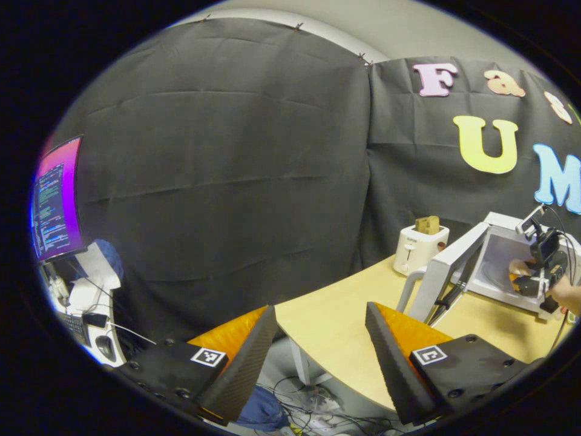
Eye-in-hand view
point (230, 200) depth from viewpoint:
0.714 m
lens-to-point (312, 253) distance:
0.952 m
viewer distance to point (448, 179):
0.703 m
point (390, 135) depth (from camera):
0.918 m
depth offset point (350, 331) relative to point (326, 350):
0.051 m
point (350, 331)–point (448, 179) distance:
0.903 m
